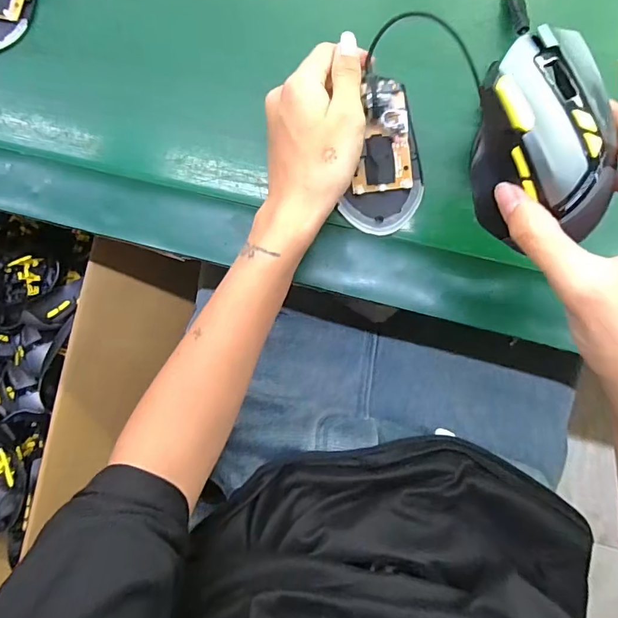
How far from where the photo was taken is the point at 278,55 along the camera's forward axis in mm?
347

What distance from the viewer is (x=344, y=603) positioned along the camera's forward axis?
303 millimetres

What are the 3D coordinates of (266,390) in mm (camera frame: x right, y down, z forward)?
(-39, 67, 416)

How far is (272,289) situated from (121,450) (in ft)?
0.489

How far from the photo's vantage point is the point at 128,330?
517 millimetres

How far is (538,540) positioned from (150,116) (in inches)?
17.87

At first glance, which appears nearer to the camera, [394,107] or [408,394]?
[394,107]

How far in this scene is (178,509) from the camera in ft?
1.037

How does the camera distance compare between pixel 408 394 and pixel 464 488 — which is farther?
pixel 408 394

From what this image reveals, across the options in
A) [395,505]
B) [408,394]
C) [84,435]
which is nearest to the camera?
[395,505]

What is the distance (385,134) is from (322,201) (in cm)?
8.4

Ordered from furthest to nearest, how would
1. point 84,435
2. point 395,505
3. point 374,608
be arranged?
point 84,435, point 395,505, point 374,608

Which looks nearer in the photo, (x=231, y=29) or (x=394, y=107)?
(x=394, y=107)

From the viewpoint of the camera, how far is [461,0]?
0.329m

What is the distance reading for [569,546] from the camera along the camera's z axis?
380 millimetres

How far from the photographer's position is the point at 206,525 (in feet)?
1.258

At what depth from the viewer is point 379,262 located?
1.095 ft

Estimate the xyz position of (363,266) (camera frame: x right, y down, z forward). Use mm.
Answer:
(41, -36, 336)

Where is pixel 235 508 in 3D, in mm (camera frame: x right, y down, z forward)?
(-56, 144, 363)

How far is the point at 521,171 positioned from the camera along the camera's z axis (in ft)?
0.705

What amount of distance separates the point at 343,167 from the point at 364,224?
68 mm

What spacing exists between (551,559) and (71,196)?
0.469 m

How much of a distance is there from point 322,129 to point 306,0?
0.166 metres
